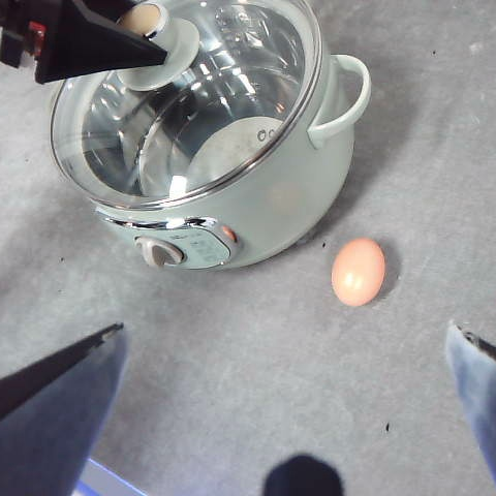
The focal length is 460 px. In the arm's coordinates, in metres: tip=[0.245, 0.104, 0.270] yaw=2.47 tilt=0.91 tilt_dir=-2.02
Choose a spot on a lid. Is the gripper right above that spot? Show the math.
Lid: at (148, 136)
Spot straight below the gripper: (387, 440)
Offset right in the picture ~ -0.202 m
Offset up in the picture ~ 0.275 m
Picture right, in the arm's axes = (cos(yaw), sin(yaw)) = (cos(2.47), sin(2.47)) = (-0.783, 0.622)
Picture up, in the arm's axes = (-sin(yaw), cos(yaw)) = (-0.622, -0.783)
Move = offset right * picture right + offset up * picture up = -0.202 * (-0.783, 0.622) + 0.275 * (-0.622, -0.783) = (-0.013, -0.341) m
New position = tip + move = (0.245, 0.104) + (-0.013, -0.341) = (0.232, -0.237) m
Length of the move = sqrt((-0.013)**2 + (-0.341)**2) = 0.341 m
Lined up (within 0.02 m)? 0.341 >= 0.02, so no
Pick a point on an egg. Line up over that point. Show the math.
Egg: at (359, 266)
Spot straight below the gripper: (387, 440)
Offset right in the picture ~ -0.007 m
Offset up in the picture ~ 0.122 m
Picture right, in the arm's axes = (cos(yaw), sin(yaw)) = (cos(2.47), sin(2.47)) = (-0.783, 0.622)
Picture up, in the arm's axes = (-sin(yaw), cos(yaw)) = (-0.622, -0.783)
Move = offset right * picture right + offset up * picture up = -0.007 * (-0.783, 0.622) + 0.122 * (-0.622, -0.783) = (-0.070, -0.100) m
New position = tip + move = (0.245, 0.104) + (-0.070, -0.100) = (0.175, 0.004) m
Length of the move = sqrt((-0.070)**2 + (-0.100)**2) = 0.122 m
Already lined up (within 0.02 m)? 0.122 >= 0.02, so no
